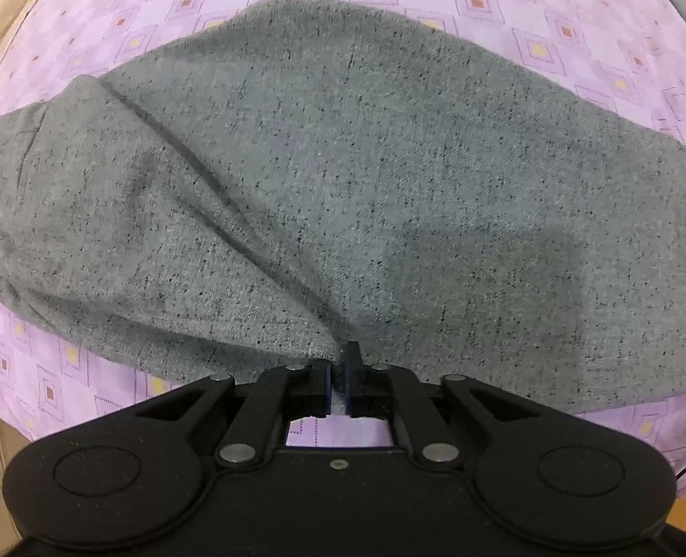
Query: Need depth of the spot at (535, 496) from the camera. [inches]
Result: 1.7
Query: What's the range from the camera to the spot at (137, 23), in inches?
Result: 8.9
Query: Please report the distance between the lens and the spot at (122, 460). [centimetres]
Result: 5.1
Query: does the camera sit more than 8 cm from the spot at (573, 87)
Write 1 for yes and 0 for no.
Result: 1
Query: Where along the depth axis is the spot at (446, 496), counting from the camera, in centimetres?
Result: 5.0
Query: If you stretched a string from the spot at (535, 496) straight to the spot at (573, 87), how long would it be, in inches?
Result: 11.0
